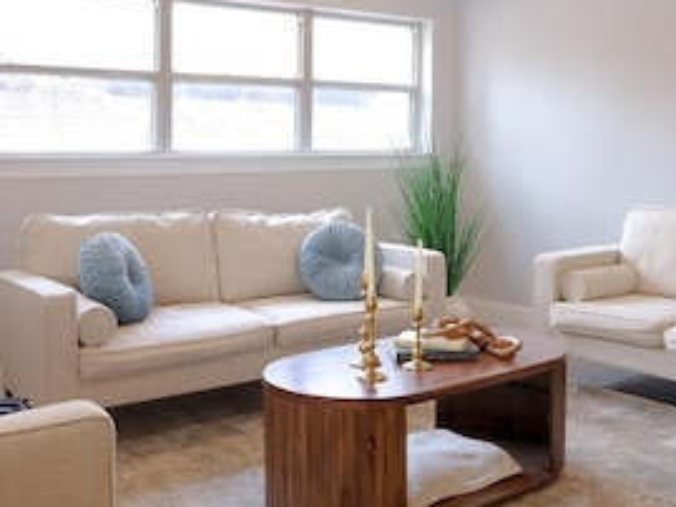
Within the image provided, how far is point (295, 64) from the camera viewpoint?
5221mm

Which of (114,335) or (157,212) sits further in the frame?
(157,212)

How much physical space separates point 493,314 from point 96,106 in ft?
9.39

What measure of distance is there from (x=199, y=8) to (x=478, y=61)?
1965mm

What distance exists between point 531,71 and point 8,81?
308cm

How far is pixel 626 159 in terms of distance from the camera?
4933mm

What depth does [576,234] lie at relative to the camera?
525cm

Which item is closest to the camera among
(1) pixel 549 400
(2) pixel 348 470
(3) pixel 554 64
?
(2) pixel 348 470

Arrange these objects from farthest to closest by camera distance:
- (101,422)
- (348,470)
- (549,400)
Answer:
(549,400), (348,470), (101,422)

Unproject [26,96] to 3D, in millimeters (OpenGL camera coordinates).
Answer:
(-1542, 784, -4269)

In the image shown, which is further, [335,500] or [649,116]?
[649,116]

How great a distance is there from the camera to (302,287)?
4527 mm

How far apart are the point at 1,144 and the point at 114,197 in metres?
0.60

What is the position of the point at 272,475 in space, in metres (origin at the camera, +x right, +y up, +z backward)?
(-0.21, -0.70, -2.89)

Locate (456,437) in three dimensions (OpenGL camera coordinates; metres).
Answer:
(0.46, -0.70, -3.45)

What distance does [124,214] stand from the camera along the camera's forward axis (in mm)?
4348

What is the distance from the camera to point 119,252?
12.4ft

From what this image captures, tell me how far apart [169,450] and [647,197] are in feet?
9.64

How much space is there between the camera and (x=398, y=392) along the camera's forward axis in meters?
2.76

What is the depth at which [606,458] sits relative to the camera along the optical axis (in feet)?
11.4

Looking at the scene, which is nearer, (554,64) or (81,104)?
(81,104)

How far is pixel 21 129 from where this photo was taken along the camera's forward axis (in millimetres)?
4270

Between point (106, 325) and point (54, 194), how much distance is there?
3.66 ft
